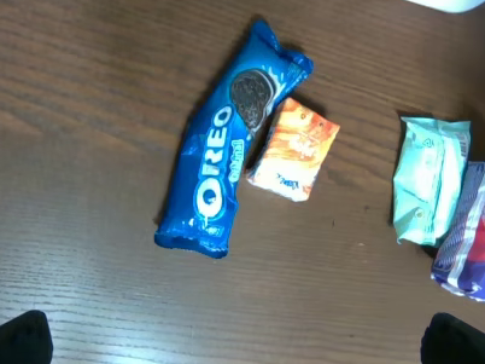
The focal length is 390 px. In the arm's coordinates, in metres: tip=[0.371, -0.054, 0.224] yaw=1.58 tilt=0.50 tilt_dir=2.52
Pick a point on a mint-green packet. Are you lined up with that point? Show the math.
Mint-green packet: at (437, 142)
Going straight down, the gripper lands at: (144, 221)
Offset right in the picture ≈ 0.258 m
Offset up in the picture ≈ 0.070 m
Picture right, in the arm's axes = (cos(yaw), sin(yaw)) = (cos(1.58), sin(1.58)) = (-0.009, 1.000)
Picture up, in the arm's axes = (-sin(yaw), cos(yaw)) = (-1.000, -0.009)
Move = offset right * picture right + offset up * picture up = 0.258 * (-0.009, 1.000) + 0.070 * (-1.000, -0.009) = (-0.072, 0.257) m
Goal = tip + move = (0.371, -0.054) + (-0.072, 0.257) = (0.299, 0.203) m
Length of the move = sqrt((-0.072)^2 + 0.257^2) = 0.267 m
Lined up (within 0.02 m)? 0.267 >= 0.02, so no
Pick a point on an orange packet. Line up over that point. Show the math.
Orange packet: at (302, 133)
Going straight down, the gripper lands at: (144, 221)
Offset right in the picture ≈ 0.121 m
Offset up in the picture ≈ 0.071 m
Picture right, in the arm's axes = (cos(yaw), sin(yaw)) = (cos(1.58), sin(1.58)) = (-0.009, 1.000)
Picture up, in the arm's axes = (-sin(yaw), cos(yaw)) = (-1.000, -0.009)
Move = offset right * picture right + offset up * picture up = 0.121 * (-0.009, 1.000) + 0.071 * (-1.000, -0.009) = (-0.072, 0.120) m
Goal = tip + move = (0.371, -0.054) + (-0.072, 0.120) = (0.299, 0.066) m
Length of the move = sqrt((-0.072)^2 + 0.120^2) = 0.140 m
Lined up before moving (within 0.02 m)? 0.140 >= 0.02, so no
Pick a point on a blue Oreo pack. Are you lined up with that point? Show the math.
Blue Oreo pack: at (268, 71)
Going straight down, the gripper lands at: (144, 221)
Offset right in the picture ≈ 0.091 m
Offset up in the picture ≈ 0.117 m
Picture right, in the arm's axes = (cos(yaw), sin(yaw)) = (cos(1.58), sin(1.58)) = (-0.009, 1.000)
Picture up, in the arm's axes = (-sin(yaw), cos(yaw)) = (-1.000, -0.009)
Move = offset right * picture right + offset up * picture up = 0.091 * (-0.009, 1.000) + 0.117 * (-1.000, -0.009) = (-0.118, 0.090) m
Goal = tip + move = (0.371, -0.054) + (-0.118, 0.090) = (0.253, 0.036) m
Length of the move = sqrt((-0.118)^2 + 0.090^2) = 0.148 m
Lined up (within 0.02 m)? 0.148 >= 0.02, so no
